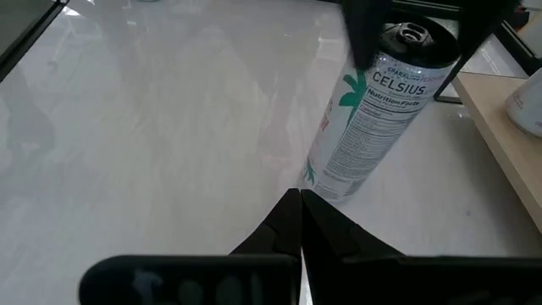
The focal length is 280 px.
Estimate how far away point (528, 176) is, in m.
0.256
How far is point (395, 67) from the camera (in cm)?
14.2
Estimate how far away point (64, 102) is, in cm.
28.6
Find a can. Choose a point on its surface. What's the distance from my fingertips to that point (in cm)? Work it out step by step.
Where the fingertips would meet: at (301, 200), depth ≈ 10.9 cm
Can: at (372, 110), depth ≈ 16.5 cm
Ahead = object depth - fingertip depth = 16.5 - 10.9 = 5.6 cm
Right of the fingertips ≈ 4.8 cm
Down from the fingertips ≈ -4.5 cm
Straight-line distance = √(ahead² + right² + down²) = √(5.6² + 4.8² + (-4.5)²) = 8.6 cm
